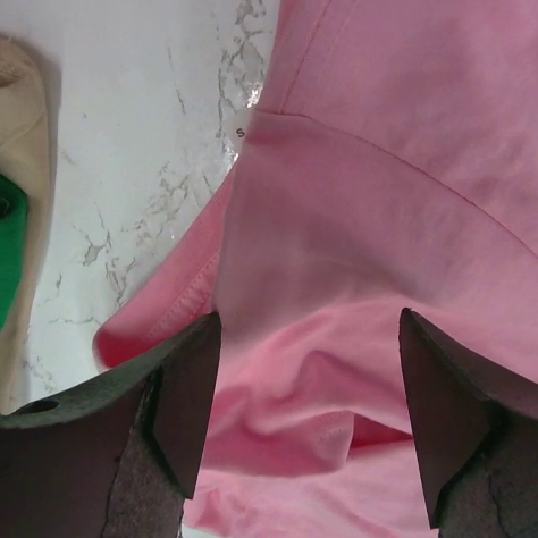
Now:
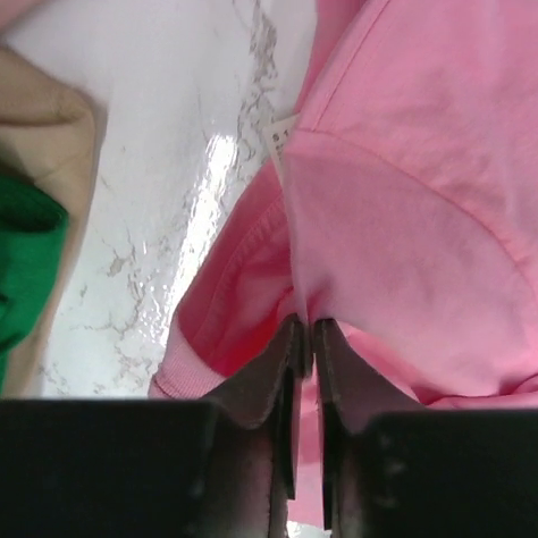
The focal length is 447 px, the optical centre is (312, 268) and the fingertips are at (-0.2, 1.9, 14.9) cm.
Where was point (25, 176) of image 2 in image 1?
out of view
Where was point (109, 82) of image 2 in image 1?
[58, 29]
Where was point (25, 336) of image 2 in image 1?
out of view
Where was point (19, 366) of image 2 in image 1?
out of view
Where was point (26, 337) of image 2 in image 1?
out of view
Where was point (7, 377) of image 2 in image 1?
out of view
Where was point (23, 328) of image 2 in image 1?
out of view
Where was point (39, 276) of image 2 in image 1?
out of view
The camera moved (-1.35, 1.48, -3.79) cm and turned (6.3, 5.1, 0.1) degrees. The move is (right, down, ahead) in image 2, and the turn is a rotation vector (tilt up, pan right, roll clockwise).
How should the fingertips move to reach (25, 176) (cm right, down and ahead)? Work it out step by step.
Same point in image 1: out of view, so can't triangulate
Depth by eye ~ 18.3 cm
Right of the camera ~ -11.9 cm
Down from the camera ~ -3.8 cm
From the fingertips = (right, down, depth) - fingertips = (-11.9, -3.8, 18.3) - (-0.2, 1.9, 14.9) = (-11.7, -5.7, 3.4) cm
Would closing now pinch that exact spot? no
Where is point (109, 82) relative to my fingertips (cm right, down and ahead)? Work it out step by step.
Same point in image 1: (58, 29)
Lens distortion: small
With the camera's turn undone = (58, 29) rotated by (-6.3, -5.1, -0.1) degrees = (17, 78)
Disparity in x = 17 - 109 = -92 px
Pixels from centre = 17 - 312 = -295 px
Depth = (focal length * move right - pixels from centre * move ahead) / disparity = (447 * (-1.35) - (-295) * (-3.79)) / (-92) = (-603.45 - 1118.05) / (-92) = -1721.5 / (-92) = 18.7 cm
Right of the camera ~ -8.6 cm
Down from the camera ~ -7.9 cm
From the fingertips = (right, down, depth) - fingertips = (-8.6, -7.9, 18.7) - (-0.2, 1.9, 14.9) = (-8.4, -9.8, 3.8) cm
Would closing now pinch that exact spot? no
